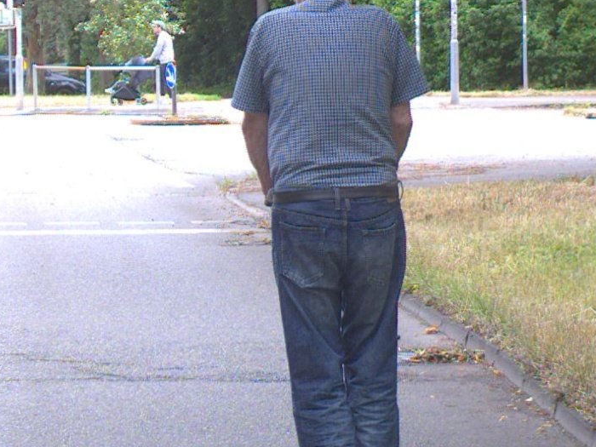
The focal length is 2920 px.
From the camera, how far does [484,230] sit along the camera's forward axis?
20.5 meters

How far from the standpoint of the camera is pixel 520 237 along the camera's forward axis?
19615mm

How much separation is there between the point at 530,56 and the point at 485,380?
4890 centimetres

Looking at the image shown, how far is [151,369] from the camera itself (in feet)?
47.9

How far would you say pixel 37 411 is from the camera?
42.2ft

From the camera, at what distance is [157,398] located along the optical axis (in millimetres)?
13401

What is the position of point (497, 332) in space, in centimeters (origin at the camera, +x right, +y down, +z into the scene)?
(107, 58, 1565)

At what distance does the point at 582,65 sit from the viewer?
62195 millimetres

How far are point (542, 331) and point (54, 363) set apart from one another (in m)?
2.51

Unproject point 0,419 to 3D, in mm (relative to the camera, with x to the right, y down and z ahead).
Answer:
(-1285, 839, 12615)

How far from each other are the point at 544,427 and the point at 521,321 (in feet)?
8.01

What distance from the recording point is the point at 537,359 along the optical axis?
1428 centimetres

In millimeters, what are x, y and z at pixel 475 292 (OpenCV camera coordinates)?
(1004, 387, 16562)

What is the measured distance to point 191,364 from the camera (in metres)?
14.9

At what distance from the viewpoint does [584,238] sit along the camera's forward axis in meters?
18.9
